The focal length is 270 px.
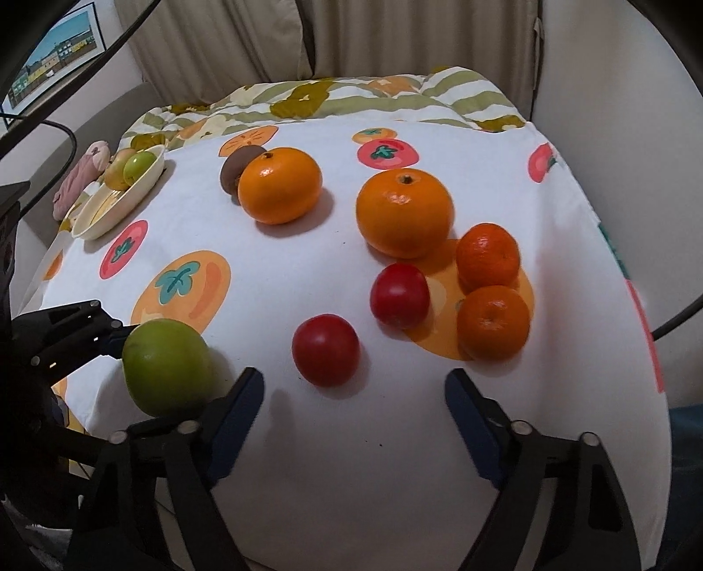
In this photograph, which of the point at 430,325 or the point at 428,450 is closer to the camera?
the point at 428,450

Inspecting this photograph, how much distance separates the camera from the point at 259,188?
0.508ft

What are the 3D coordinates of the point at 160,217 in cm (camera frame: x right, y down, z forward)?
(-20.8, -9.0, 22.8)

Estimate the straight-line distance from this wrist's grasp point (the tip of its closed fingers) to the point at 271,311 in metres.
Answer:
0.061

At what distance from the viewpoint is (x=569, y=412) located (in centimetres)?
7.8

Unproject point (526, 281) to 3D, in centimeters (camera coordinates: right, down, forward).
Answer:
(10.7, -1.2, 14.0)

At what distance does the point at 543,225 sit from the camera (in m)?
0.147

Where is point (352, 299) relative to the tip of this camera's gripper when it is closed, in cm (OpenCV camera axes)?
(-0.1, -3.7, 2.0)

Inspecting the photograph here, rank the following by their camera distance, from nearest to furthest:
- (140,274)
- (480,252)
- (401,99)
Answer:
(480,252)
(140,274)
(401,99)

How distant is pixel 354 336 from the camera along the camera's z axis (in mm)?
117

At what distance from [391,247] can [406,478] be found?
4.55 inches

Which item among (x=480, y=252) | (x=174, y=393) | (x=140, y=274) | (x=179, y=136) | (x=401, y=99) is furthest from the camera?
(x=179, y=136)

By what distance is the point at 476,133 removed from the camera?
0.241m

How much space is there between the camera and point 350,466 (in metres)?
0.104

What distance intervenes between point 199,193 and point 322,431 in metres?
0.256

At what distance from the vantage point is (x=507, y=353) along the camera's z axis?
0.330 feet

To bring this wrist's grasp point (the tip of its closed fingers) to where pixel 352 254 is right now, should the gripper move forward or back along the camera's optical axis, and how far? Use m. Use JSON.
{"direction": "forward", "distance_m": 0.036}

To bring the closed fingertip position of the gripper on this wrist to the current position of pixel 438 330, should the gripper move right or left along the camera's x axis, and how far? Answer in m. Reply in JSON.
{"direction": "right", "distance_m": 0.043}

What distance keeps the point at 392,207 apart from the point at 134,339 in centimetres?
14.3

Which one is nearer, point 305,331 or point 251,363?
point 305,331

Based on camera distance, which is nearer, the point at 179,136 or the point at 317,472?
the point at 317,472

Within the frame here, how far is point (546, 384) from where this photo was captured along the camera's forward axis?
0.101 meters

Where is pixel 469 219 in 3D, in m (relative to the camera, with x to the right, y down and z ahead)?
(0.083, -0.056, 0.171)

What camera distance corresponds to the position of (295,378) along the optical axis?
0.129 meters

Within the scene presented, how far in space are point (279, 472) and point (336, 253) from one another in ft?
0.424

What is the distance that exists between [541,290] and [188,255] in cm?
25.3

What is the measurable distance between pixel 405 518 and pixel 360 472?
31mm
